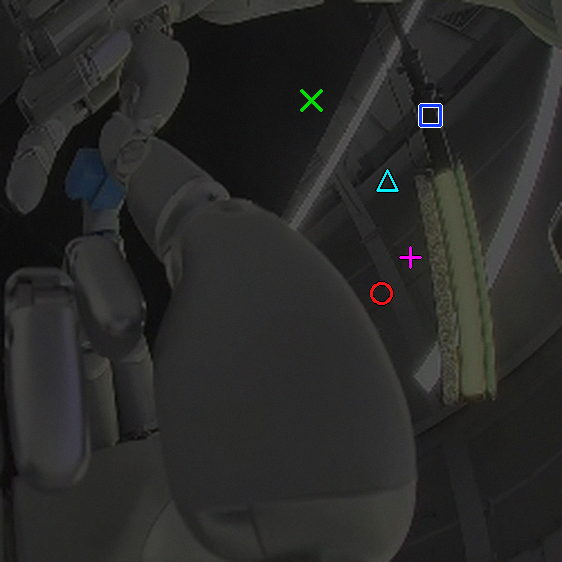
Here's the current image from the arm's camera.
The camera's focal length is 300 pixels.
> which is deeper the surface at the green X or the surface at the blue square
surface at the green X
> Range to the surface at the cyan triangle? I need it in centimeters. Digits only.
293
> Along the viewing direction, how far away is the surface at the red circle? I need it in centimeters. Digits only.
282
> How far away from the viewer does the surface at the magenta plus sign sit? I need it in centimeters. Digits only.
277
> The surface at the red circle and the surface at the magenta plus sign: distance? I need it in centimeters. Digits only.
37
